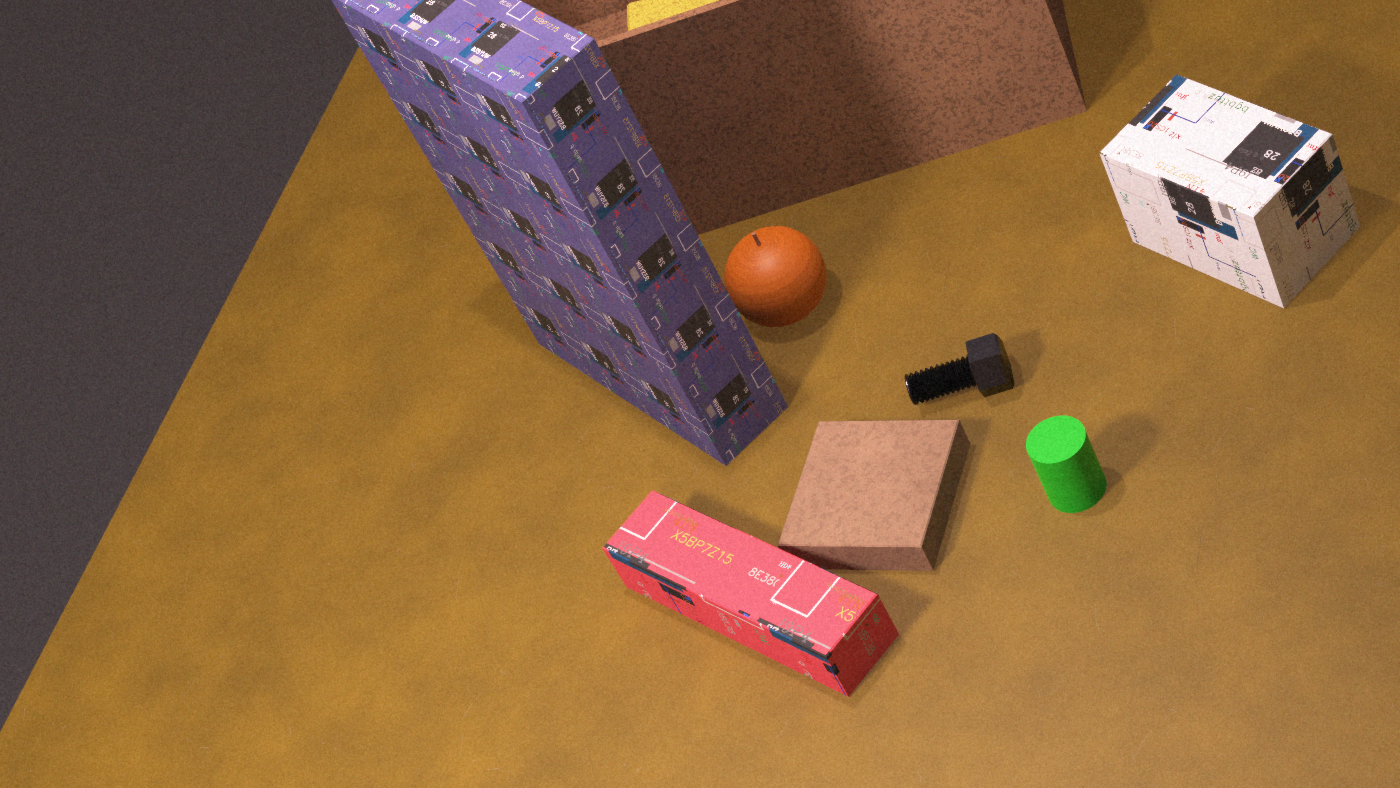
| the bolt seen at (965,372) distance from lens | 5.6 ft |
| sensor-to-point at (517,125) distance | 5.2 ft |
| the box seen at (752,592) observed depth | 5.4 ft |
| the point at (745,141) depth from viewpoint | 6.1 ft |
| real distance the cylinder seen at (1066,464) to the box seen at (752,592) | 0.6 ft |
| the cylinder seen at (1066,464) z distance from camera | 5.3 ft |
